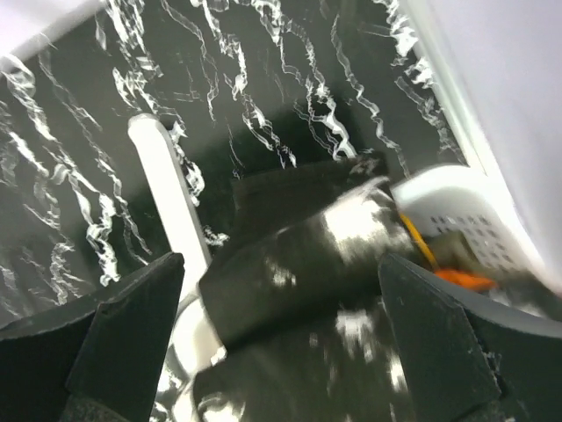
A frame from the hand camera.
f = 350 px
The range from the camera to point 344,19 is 33 centimeters.
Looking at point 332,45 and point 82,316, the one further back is point 332,45.
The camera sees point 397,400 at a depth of 22 centimeters.
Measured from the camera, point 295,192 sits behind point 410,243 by 12 centimeters.
